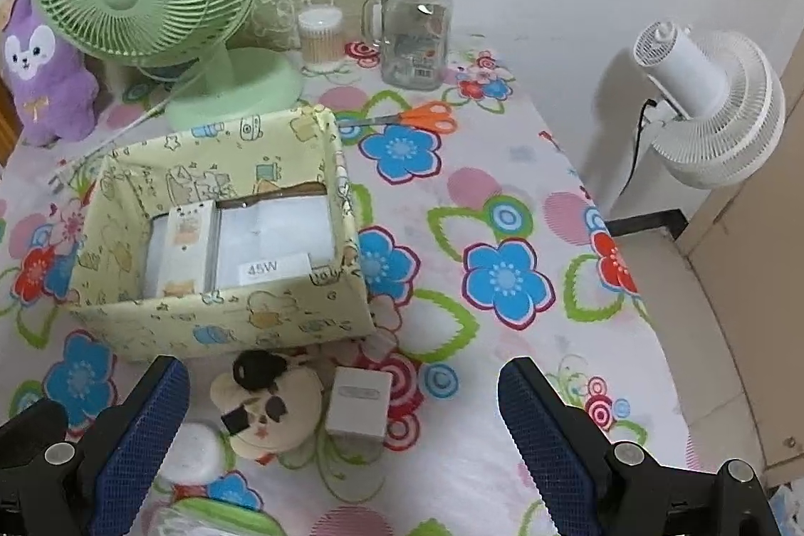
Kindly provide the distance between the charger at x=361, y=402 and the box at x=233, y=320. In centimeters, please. Around 9.9 cm, point to point.
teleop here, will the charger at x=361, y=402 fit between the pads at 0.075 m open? Yes.
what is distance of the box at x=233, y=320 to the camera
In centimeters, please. 26.6 cm.
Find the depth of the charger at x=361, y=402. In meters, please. Looks like 0.277 m.
